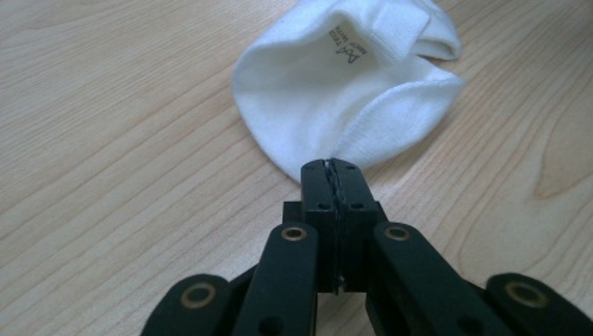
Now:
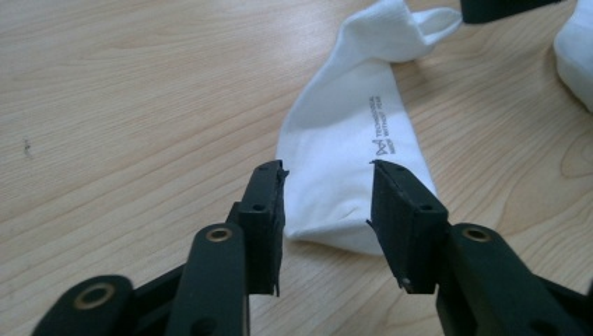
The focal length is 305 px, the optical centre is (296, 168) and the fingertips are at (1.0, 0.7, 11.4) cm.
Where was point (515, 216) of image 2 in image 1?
[558, 169]
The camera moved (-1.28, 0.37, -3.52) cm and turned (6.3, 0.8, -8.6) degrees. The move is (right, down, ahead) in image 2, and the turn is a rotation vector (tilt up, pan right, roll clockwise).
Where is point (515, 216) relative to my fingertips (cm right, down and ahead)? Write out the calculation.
Same point in image 1: (558, 169)
Lens distortion: small
Corrected for the turn = (558, 169) rotated by (-6.3, -0.8, 8.6) degrees = (549, 241)
Disparity in x = 549 - 515 = 34 px
Pixels from centre = 549 - 296 = 253 px
Depth = (focal length * move right - pixels from centre * move ahead) / disparity = (305 * (-1.28) - 253 * (-3.52)) / 34 = (-390.4 - (-890.56)) / 34 = 500.16 / 34 = 14.7 cm
Right of the camera = (x - centre x) * depth / focal length = (515 - 296) * 14.7 / 305 = 10.6 cm
Down from the camera = (y - centre y) * depth / focal length = (216 - 168) * 14.7 / 305 = 2.3 cm
Offset = (right, down, depth) - fingertips = (10.6, 2.3, 14.7) - (1.0, 0.7, 11.4) = (9.6, 1.6, 3.3) cm
Between the fingers? no
